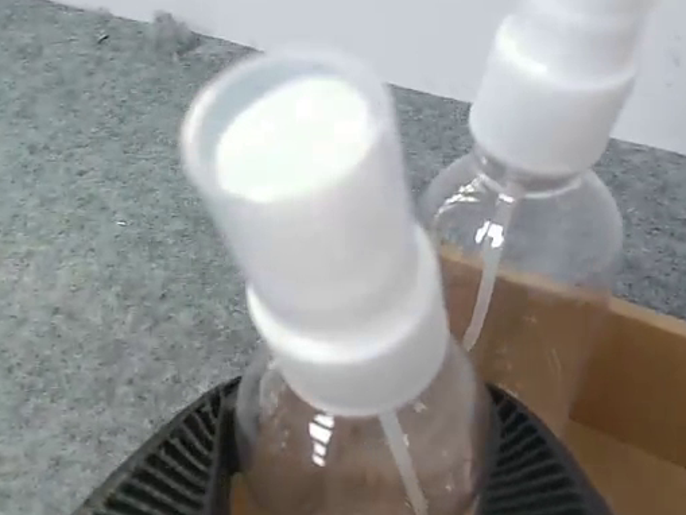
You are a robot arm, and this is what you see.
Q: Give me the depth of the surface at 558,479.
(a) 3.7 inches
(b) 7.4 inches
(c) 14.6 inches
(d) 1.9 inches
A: a
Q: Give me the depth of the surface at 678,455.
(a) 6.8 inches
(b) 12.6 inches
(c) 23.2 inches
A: a
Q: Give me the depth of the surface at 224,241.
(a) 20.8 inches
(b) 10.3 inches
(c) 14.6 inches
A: b
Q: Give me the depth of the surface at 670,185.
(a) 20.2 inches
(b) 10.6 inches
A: b
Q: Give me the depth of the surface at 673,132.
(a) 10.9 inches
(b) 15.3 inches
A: a
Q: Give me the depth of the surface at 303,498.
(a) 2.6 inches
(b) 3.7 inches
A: b
